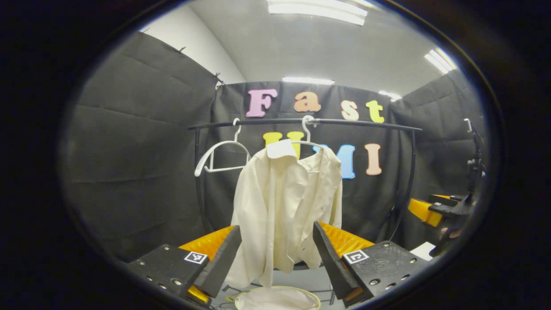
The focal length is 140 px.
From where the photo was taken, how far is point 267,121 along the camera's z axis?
0.487 meters

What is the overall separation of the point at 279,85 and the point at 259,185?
1.355m

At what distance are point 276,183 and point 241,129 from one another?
100.4 centimetres

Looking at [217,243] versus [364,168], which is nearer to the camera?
[217,243]

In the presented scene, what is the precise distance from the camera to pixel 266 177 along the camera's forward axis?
0.350 metres

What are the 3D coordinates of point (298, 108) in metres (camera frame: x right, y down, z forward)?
(0.220, -0.509, 1.271)

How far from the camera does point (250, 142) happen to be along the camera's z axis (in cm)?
121.6

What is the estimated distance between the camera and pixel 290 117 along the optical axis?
4.147ft

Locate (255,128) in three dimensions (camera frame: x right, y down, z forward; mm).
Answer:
(-183, -267, 1240)

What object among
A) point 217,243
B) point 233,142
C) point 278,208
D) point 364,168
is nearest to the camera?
point 217,243

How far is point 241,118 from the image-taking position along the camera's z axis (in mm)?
1300

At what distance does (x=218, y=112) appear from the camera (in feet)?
4.217

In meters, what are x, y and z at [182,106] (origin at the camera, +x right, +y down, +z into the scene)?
(-0.761, -0.449, 0.906)

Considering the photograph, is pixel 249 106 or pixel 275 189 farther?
pixel 249 106

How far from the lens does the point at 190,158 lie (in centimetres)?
100.5

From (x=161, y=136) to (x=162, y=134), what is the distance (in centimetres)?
1.5

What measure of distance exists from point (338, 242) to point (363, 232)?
1.438 metres

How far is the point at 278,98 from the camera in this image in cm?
130.9

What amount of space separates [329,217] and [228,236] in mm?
452

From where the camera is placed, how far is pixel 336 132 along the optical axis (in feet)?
3.850

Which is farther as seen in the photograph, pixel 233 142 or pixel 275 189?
pixel 233 142

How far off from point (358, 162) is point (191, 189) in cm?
144.4

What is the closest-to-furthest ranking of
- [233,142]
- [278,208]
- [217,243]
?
[217,243] → [278,208] → [233,142]
